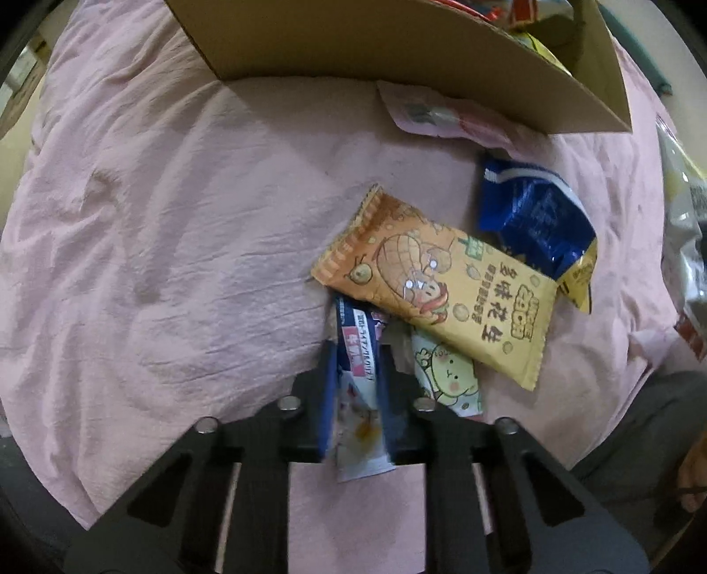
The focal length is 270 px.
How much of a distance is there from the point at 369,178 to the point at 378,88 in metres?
0.065

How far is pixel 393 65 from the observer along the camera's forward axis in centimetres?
11.4

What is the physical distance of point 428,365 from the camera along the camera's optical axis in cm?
11.3

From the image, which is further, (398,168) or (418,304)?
(398,168)

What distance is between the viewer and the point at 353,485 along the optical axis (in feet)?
0.337

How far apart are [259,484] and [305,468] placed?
66 mm

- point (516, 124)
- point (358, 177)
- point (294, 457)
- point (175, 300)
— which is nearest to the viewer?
point (294, 457)

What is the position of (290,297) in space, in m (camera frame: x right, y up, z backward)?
(-0.027, -0.006, -0.113)

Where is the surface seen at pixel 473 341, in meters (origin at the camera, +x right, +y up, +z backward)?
(0.050, -0.024, -0.106)

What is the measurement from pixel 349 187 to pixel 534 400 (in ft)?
0.543

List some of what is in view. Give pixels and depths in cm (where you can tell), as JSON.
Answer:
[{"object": "orange peanut packet", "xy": [435, 287], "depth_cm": 10.9}, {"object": "pink pouch", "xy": [446, 117], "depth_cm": 13.2}, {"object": "dark blue bag", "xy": [533, 217], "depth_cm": 12.0}, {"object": "pale cartoon packet", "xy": [449, 375], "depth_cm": 11.3}, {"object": "narrow blue-and-white snack packet", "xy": [359, 397], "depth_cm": 10.7}, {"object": "box wall", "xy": [397, 39]}]

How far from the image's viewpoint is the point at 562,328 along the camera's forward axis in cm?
14.4

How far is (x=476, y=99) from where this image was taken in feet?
0.465

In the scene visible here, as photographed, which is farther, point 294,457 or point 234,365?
point 234,365

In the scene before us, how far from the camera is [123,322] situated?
9.7 centimetres

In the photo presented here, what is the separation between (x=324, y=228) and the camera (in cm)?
11.9

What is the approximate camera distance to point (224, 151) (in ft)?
0.363

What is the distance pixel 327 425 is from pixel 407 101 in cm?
16.5
